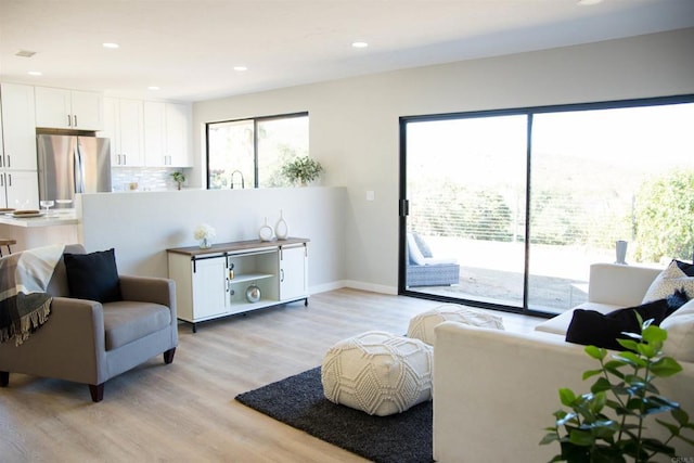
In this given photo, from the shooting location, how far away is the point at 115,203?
15.9 ft

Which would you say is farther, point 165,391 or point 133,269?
point 133,269

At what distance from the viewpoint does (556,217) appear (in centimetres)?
534

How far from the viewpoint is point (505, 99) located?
5.49 m

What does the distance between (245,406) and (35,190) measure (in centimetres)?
526

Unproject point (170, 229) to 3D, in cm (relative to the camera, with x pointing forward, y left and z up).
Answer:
(524, 164, 2)

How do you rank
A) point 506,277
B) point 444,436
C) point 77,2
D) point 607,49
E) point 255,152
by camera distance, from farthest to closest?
point 255,152 → point 506,277 → point 607,49 → point 77,2 → point 444,436

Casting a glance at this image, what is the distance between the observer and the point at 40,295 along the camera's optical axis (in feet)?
11.5

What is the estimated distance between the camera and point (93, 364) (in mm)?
3383

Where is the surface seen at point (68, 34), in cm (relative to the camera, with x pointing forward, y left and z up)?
(458, 226, 161)

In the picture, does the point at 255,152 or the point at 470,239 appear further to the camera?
the point at 255,152

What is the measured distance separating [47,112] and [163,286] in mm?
4435

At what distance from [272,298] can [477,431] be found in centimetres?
362

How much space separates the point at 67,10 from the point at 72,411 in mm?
2693

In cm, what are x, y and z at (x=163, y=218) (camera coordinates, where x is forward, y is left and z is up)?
(518, 169, 12)

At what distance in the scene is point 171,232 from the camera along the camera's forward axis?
525 cm

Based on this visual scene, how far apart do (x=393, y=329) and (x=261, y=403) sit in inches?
76.6

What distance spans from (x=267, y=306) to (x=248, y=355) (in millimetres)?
1298

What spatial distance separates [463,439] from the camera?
244cm

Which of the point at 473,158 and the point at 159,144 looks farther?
the point at 159,144

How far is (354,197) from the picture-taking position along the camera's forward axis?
22.4 ft

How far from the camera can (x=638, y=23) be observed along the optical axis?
4336mm

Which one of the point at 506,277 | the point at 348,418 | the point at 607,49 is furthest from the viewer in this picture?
the point at 506,277
